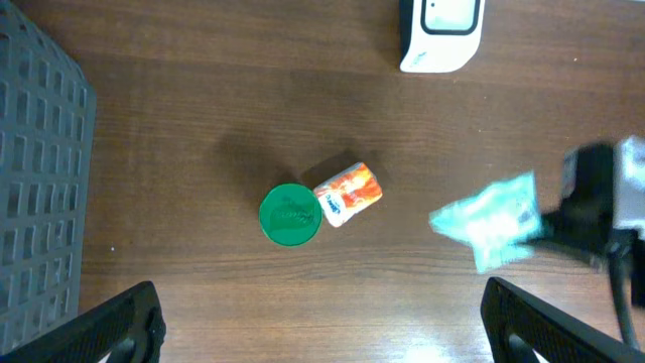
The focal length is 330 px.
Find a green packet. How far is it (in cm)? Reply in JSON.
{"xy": [491, 221], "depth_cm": 26.7}
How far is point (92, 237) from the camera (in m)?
0.387
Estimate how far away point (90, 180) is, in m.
0.389
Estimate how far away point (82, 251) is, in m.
0.381
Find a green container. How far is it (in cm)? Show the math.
Pixel: (289, 208)
Edge pixels: (268, 237), (312, 193)
Span in the image = √((312 − 268)² + (237 − 193)²) = 62 px
Actual span ≈ 6.4 cm
Depth = focal length × actual span ÷ span in the image = 330 × 6.4 ÷ 62 = 34.1 cm
